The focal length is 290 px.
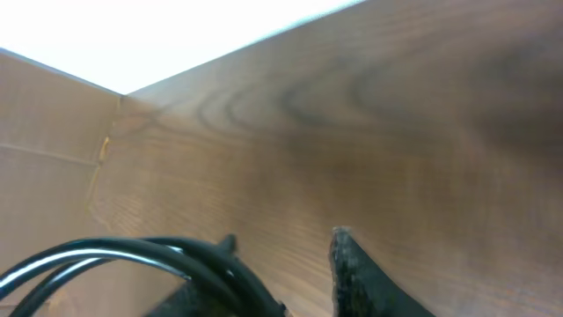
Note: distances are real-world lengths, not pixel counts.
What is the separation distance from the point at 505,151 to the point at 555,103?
0.04 metres

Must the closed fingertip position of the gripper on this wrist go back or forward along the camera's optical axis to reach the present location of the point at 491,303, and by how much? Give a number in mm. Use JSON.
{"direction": "forward", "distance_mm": 64}

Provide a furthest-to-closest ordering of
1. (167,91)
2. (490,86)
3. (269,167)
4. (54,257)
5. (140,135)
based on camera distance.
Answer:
(140,135)
(167,91)
(269,167)
(490,86)
(54,257)

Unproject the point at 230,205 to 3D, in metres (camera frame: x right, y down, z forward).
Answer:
(-0.059, 0.059, 0.347)

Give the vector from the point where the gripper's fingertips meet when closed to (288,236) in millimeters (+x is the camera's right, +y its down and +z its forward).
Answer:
(10, 40, 177)

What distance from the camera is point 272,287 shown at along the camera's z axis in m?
0.27

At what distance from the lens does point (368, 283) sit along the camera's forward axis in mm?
63

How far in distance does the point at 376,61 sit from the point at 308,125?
0.09 metres

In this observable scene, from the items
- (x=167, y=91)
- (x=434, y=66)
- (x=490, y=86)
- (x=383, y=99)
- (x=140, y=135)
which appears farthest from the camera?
(x=140, y=135)

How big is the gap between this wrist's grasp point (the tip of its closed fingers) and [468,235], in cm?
14.2

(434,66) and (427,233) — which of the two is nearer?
(427,233)

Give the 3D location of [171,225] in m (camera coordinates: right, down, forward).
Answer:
(-0.163, 0.104, 0.434)

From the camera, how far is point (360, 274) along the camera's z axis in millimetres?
67

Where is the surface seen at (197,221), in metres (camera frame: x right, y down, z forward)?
(-0.111, 0.087, 0.389)

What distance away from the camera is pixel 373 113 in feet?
0.80

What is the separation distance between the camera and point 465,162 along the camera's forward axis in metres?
0.18

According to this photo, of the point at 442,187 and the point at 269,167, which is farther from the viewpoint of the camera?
the point at 269,167

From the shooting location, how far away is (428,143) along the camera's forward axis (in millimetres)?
204

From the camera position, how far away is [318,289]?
0.775 feet

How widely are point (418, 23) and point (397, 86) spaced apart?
56 millimetres

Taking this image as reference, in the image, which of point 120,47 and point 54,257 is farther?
point 120,47

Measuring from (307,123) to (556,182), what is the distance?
0.626 feet

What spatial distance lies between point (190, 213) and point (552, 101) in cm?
39.0

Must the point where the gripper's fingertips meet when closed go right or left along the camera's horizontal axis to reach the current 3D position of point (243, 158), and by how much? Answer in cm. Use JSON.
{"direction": "left", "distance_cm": 4.4}

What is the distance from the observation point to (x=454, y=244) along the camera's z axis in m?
0.18

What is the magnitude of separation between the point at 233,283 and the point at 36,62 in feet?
3.04

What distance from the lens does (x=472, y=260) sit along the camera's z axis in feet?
0.56
